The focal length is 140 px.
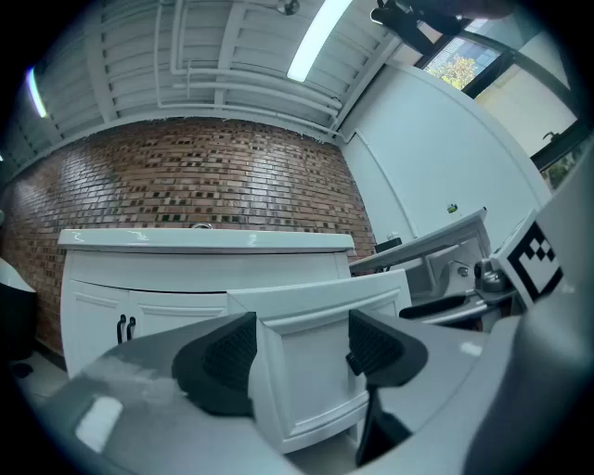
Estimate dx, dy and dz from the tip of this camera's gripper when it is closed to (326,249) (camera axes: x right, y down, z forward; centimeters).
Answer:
(7.3, -2.0, 30.0)

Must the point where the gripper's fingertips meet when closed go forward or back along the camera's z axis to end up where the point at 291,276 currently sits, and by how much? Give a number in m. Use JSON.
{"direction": "forward", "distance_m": 0.256}

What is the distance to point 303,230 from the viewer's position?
38.78 inches

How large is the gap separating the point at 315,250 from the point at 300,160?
3.824 ft

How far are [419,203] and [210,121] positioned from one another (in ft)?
7.04

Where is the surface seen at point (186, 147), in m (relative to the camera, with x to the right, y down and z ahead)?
(-0.972, -0.777, 0.889)

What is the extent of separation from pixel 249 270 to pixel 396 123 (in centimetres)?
165.7

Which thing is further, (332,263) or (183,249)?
(332,263)

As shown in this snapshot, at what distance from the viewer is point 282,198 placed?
1024 mm

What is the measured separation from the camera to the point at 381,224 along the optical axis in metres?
1.16

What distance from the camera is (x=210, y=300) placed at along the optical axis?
0.896ft

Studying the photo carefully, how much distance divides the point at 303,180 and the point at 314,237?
919 mm

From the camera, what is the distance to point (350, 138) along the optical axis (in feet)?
4.73

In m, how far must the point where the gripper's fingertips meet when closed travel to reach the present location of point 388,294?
0.11

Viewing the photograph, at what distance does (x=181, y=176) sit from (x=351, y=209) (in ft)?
4.68

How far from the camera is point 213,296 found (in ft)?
0.91

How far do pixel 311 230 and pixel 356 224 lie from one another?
1.545 ft

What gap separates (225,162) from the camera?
3.183 feet

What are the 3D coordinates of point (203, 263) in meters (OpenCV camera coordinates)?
(-0.230, 0.063, 0.298)

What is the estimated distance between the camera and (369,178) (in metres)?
1.26

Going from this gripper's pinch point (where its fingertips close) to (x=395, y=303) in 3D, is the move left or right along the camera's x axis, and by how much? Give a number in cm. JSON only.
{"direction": "right", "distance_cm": 11.8}

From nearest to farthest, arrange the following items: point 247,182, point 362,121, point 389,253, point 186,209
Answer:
1. point 389,253
2. point 186,209
3. point 247,182
4. point 362,121

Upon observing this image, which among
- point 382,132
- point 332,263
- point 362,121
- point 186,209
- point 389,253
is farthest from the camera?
point 362,121

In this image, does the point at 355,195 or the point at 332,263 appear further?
the point at 355,195

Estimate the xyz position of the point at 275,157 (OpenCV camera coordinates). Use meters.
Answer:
(-0.217, -0.739, 1.169)

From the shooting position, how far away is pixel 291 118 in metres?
1.37

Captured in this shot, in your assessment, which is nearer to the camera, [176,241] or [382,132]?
[176,241]
